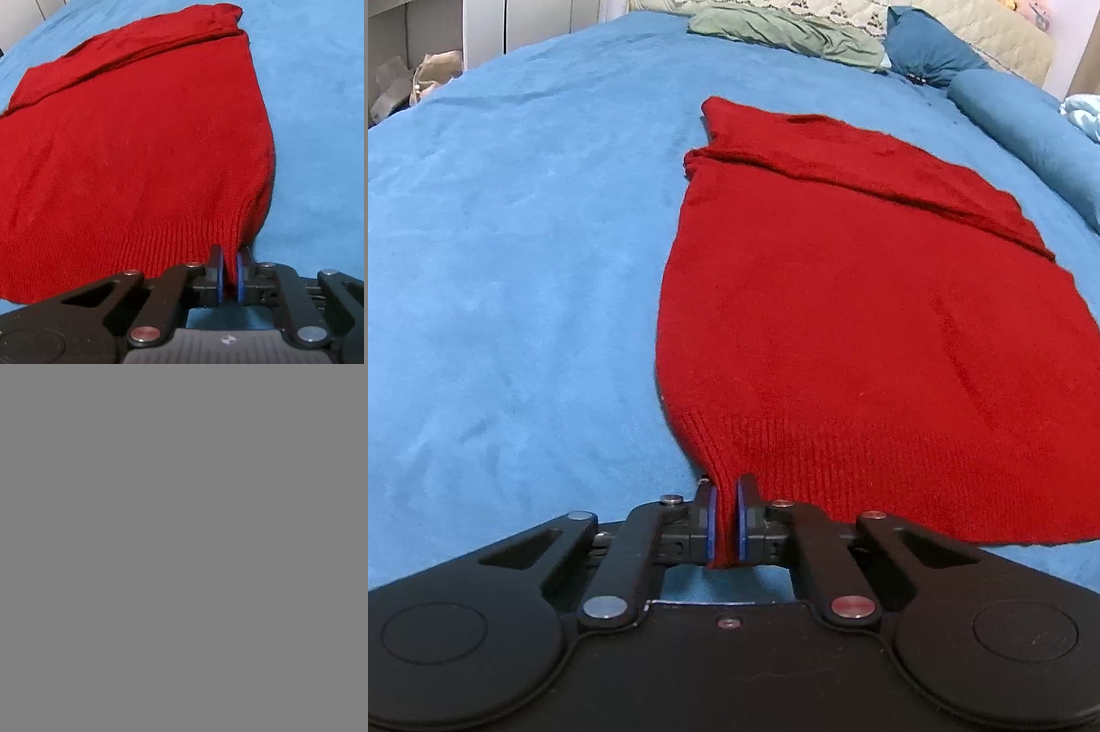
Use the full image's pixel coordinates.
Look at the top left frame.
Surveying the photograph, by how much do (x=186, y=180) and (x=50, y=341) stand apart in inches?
5.59

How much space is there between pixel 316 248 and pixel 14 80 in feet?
2.52

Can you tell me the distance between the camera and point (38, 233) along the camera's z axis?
198 millimetres

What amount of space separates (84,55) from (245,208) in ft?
1.50

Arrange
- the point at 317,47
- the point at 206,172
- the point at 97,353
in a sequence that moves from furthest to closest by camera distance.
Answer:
the point at 317,47 → the point at 206,172 → the point at 97,353

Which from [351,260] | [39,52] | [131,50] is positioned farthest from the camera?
[39,52]

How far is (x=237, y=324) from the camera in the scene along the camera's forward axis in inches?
4.76

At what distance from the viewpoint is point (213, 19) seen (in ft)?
1.30

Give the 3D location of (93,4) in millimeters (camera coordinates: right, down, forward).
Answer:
(-443, -811, 1082)

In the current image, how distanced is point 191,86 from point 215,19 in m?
0.20

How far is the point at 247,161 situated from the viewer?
0.618ft

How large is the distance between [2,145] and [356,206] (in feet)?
1.40

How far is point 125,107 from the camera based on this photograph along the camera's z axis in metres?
0.30

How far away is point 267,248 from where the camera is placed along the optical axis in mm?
152

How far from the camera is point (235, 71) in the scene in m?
0.28

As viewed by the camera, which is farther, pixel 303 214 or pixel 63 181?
pixel 63 181

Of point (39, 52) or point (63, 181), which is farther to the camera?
point (39, 52)

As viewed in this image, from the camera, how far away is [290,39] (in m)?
0.31

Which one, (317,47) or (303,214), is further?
(317,47)

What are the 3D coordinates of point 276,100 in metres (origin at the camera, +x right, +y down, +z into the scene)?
(0.082, -0.073, 0.234)

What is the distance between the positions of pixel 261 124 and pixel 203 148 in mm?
53

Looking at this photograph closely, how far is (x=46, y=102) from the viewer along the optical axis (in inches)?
15.03

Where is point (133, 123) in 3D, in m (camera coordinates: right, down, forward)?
(-0.048, -0.056, 0.270)
